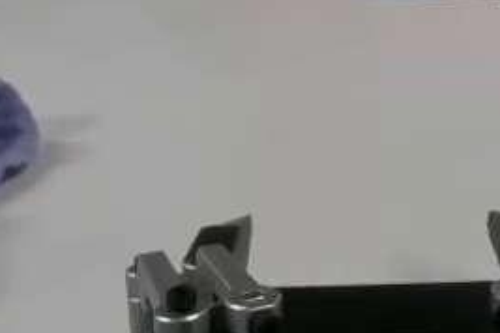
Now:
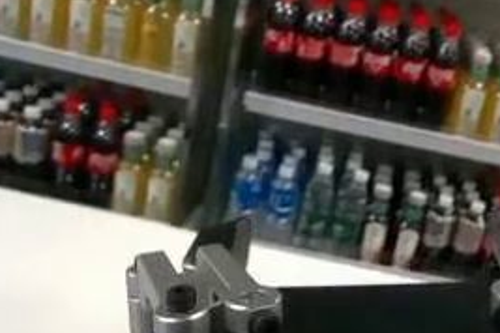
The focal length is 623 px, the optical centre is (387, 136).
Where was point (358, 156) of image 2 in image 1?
out of view
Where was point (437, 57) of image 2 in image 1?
out of view
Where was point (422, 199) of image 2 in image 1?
out of view
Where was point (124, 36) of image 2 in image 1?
out of view
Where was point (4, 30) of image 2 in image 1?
out of view
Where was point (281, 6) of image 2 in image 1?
out of view
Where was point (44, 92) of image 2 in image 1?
out of view
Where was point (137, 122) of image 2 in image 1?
out of view
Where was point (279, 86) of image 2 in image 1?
out of view
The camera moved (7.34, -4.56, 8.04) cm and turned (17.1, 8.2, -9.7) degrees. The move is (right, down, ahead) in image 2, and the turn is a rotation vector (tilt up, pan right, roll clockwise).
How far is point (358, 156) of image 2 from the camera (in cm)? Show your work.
Match in image 1: out of view, so can't triangulate
Depth ≈ 149.1 cm
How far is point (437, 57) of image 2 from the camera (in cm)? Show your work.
Match in image 1: out of view, so can't triangulate
Depth ≈ 134.0 cm
